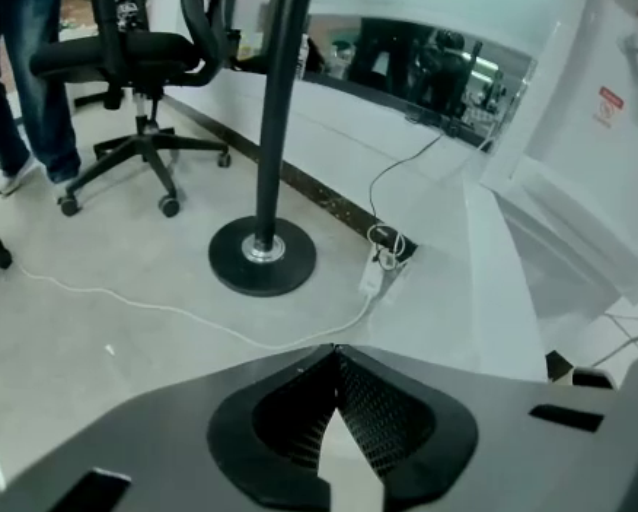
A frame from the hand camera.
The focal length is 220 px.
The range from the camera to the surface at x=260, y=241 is 55.3cm.
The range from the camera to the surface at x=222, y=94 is 94.8cm.
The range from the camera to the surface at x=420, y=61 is 61.1cm.
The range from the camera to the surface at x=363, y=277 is 59.9cm.
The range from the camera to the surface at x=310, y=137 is 71.1cm.
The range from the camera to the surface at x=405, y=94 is 71.2cm.
